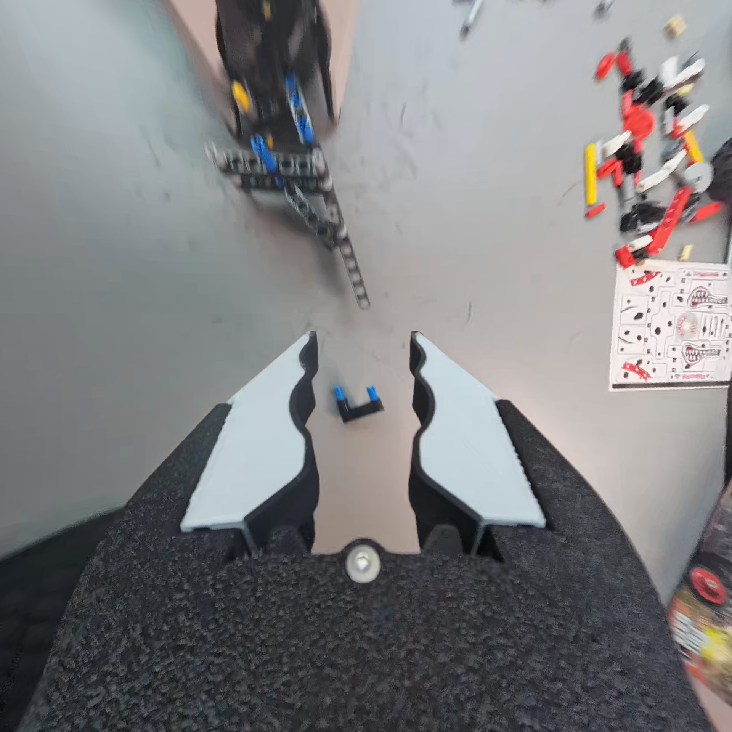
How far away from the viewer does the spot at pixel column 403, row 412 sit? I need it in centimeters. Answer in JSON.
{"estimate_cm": 21.6}
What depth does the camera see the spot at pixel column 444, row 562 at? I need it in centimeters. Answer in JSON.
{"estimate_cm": 5.2}
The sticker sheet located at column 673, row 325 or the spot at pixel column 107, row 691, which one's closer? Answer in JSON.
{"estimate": "spot at pixel column 107, row 691"}
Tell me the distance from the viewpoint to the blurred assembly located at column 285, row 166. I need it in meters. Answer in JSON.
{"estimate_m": 0.148}
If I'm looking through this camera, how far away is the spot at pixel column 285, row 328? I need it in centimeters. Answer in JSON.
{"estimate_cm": 19.4}
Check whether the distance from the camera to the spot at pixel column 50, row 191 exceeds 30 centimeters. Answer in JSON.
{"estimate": false}
